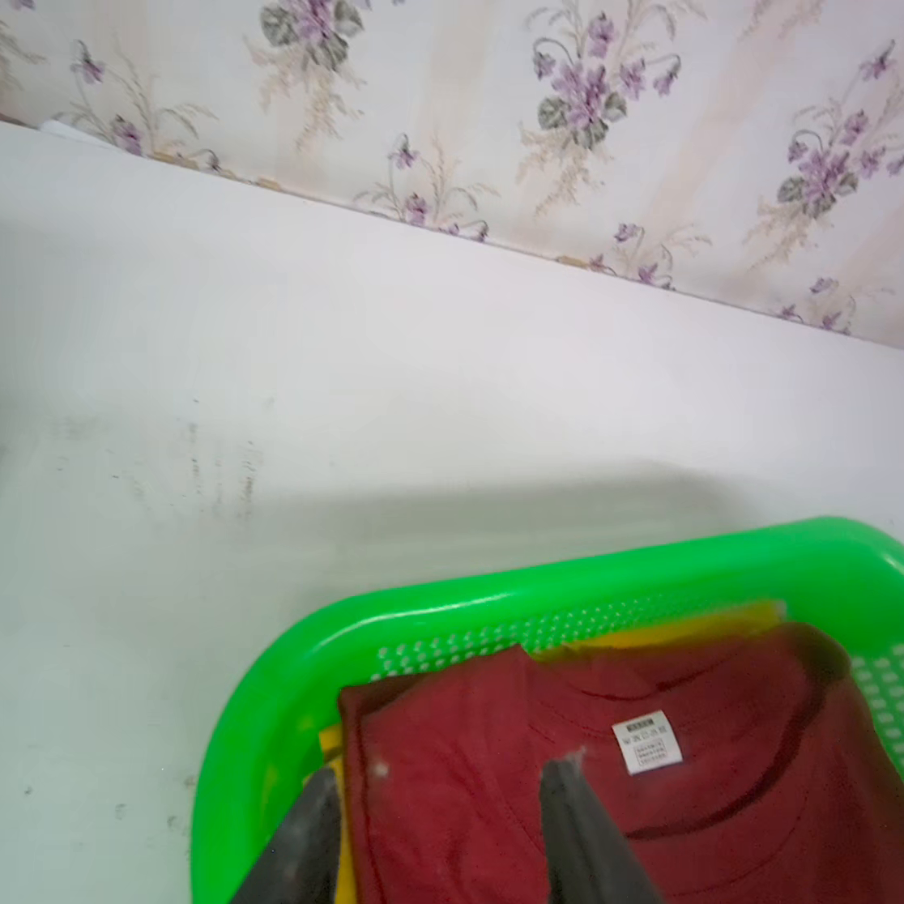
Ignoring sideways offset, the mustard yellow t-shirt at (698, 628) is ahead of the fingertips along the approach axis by 16.6 cm.
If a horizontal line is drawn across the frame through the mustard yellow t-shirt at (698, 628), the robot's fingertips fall below it.
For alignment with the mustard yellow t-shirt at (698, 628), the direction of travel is right.
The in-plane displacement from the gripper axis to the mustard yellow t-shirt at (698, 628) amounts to 13.5 cm right and 11.3 cm down.
